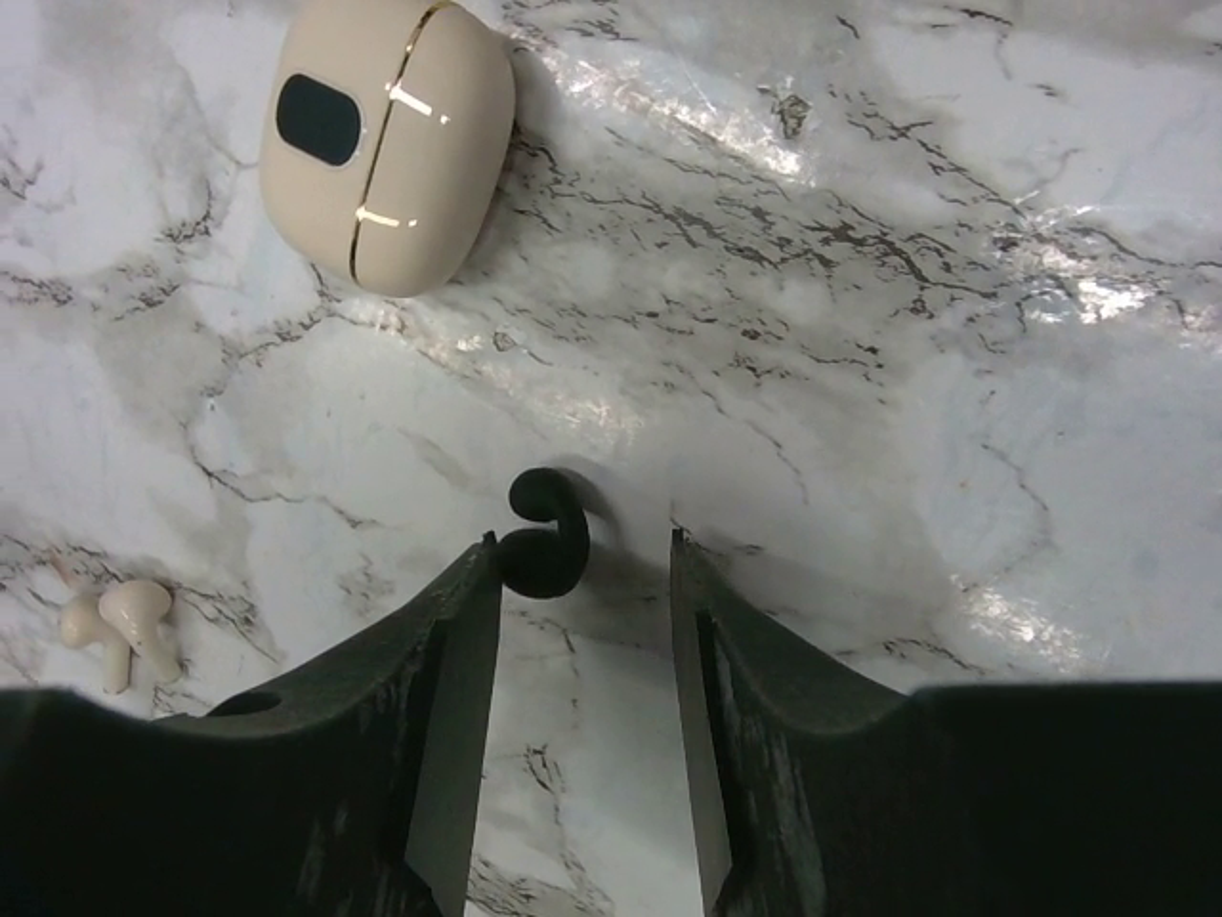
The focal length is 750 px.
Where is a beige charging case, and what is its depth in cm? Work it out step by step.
Pixel: (392, 96)
Endpoints: (267, 116), (500, 166)
Apparent span = √((500 - 267)² + (166 - 116)²) = 238 px
True span ≈ 4.3 cm
Distance = focal length × true span / apparent span = 750 × 4.3 / 238 = 13.6 cm
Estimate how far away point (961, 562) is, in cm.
14.0
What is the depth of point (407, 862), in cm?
8.2
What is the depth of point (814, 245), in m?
0.134
